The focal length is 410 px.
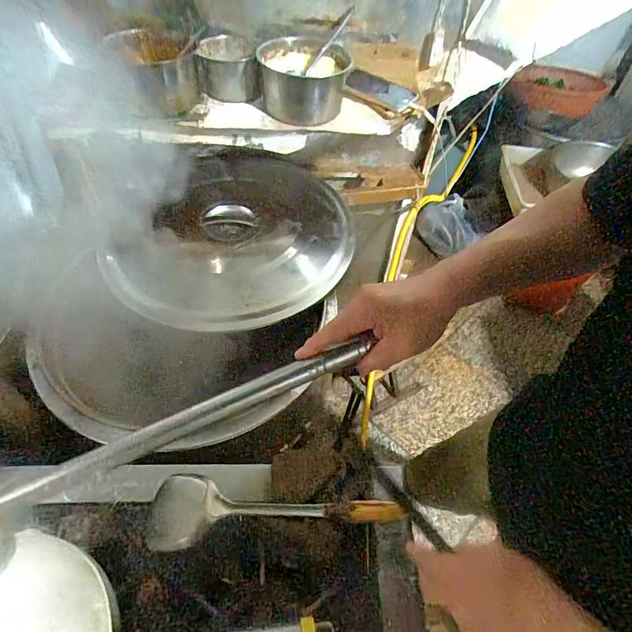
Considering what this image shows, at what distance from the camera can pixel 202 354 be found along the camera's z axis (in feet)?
2.324

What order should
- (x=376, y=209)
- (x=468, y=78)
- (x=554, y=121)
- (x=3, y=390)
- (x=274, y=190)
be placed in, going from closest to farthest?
(x=3, y=390) < (x=468, y=78) < (x=274, y=190) < (x=376, y=209) < (x=554, y=121)

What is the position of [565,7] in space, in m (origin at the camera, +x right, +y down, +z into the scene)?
(0.475, -0.587, 0.760)

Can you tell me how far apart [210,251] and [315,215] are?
23.8cm

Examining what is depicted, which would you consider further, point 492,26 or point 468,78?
point 468,78

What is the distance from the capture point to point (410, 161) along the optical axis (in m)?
1.014

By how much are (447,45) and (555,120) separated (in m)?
1.152

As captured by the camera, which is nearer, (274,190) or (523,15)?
(523,15)

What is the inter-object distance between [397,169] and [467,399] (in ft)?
3.013

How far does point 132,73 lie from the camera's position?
2.200 ft

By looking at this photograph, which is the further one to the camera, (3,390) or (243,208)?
(243,208)

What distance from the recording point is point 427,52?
2.717ft

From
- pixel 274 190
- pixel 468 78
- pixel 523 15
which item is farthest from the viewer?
pixel 274 190

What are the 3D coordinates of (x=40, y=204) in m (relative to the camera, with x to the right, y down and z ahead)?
(-0.572, -0.231, 0.845)

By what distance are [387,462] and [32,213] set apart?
1.178 metres

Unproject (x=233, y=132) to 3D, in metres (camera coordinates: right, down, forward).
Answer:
(-0.153, -0.343, 0.754)

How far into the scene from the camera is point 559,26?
78.0 cm

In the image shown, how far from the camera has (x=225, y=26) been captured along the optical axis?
0.751 metres

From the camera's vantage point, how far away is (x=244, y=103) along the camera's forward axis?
793mm

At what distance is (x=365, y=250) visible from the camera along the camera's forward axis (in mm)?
1252

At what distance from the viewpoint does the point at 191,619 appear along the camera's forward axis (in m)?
0.498

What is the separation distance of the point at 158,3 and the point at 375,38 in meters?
0.407

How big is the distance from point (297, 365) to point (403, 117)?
0.601m
